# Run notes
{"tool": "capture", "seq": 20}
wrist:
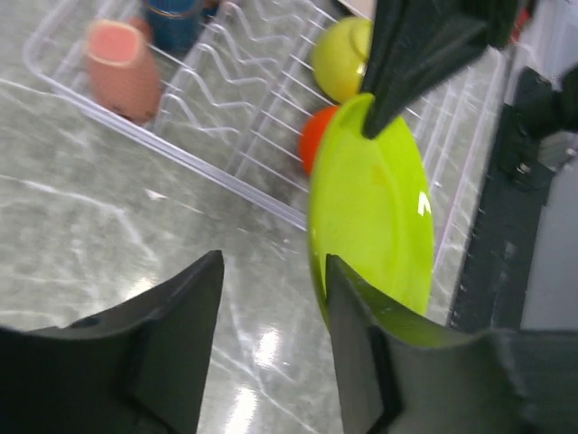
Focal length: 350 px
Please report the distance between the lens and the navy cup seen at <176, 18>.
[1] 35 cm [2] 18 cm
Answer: [1]
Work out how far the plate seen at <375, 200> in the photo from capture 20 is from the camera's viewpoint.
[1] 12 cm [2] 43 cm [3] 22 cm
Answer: [3]
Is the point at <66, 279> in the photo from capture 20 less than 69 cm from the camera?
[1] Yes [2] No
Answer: [1]
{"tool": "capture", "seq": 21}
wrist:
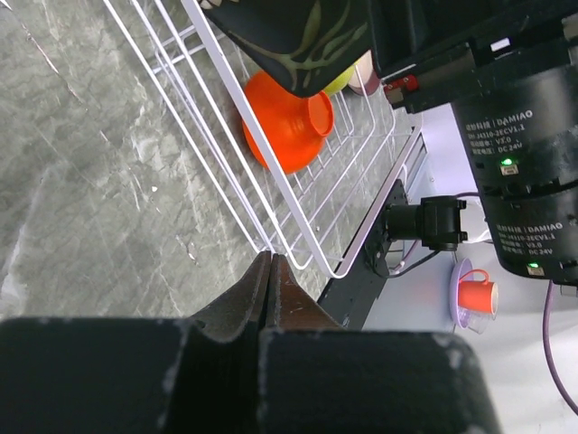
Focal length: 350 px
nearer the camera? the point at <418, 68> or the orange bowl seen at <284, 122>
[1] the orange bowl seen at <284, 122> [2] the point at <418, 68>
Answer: [2]
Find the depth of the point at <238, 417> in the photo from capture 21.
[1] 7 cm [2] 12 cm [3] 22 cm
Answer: [1]
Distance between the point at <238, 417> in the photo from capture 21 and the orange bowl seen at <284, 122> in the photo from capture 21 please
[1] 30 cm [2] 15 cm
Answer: [1]
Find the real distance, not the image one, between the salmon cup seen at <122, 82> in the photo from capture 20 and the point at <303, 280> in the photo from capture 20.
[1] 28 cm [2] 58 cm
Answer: [1]
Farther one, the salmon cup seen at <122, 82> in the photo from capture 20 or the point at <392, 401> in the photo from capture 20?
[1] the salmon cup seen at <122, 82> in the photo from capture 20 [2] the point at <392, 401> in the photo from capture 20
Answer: [1]
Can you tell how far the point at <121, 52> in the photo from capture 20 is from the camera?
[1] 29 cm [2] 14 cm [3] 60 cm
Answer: [1]
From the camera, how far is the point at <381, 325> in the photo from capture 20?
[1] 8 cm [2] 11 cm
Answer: [1]
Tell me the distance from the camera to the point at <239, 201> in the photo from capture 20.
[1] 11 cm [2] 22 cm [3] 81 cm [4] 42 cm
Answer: [4]
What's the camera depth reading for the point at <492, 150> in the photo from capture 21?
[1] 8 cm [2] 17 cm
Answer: [2]
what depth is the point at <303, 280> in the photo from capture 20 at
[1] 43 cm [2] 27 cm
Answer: [1]
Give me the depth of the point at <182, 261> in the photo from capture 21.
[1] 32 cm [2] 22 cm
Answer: [1]
